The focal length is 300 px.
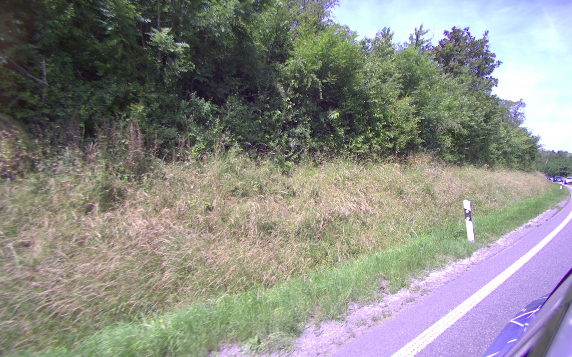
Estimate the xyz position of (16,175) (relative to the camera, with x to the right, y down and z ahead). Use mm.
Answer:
(-4270, 1, 4755)

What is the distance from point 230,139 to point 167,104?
5.77ft

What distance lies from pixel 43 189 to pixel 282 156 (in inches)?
230

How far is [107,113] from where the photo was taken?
258 inches

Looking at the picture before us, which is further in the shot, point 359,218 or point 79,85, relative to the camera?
point 359,218

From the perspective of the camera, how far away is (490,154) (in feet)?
80.9

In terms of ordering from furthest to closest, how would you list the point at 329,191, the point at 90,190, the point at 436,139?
1. the point at 436,139
2. the point at 329,191
3. the point at 90,190

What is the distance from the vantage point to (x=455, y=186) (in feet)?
45.2

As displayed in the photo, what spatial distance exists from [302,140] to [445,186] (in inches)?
287

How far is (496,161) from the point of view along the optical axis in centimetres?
2632

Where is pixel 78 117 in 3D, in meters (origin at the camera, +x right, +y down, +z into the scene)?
(-3.95, -1.09, 5.73)

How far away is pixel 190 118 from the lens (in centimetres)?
740

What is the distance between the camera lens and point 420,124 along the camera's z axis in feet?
49.1

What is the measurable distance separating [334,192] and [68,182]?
569 centimetres

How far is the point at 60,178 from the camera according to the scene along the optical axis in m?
4.68

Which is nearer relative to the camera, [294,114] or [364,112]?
[294,114]

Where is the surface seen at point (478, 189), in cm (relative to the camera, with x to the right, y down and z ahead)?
(949, 69, 1428)

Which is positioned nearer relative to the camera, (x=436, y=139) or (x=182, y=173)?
(x=182, y=173)

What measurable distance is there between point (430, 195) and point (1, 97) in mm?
12149

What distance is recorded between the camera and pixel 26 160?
483 cm

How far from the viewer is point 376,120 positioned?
475 inches

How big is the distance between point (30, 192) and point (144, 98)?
2860mm

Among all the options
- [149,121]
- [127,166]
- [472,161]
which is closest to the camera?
[127,166]
